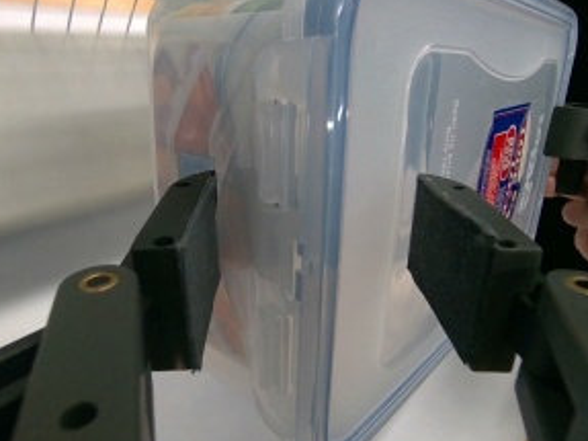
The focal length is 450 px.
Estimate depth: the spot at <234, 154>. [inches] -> In this image, the depth of the spot at <234, 154> is roughly 4.6 inches.
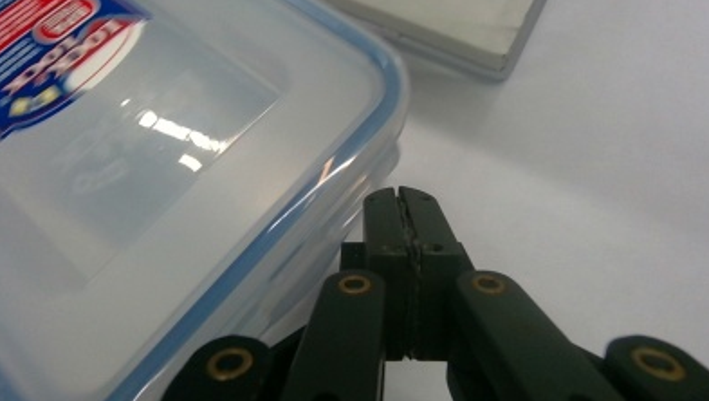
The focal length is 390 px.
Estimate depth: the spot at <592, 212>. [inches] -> In this image, the depth of the spot at <592, 212> is roughly 6.3 inches.
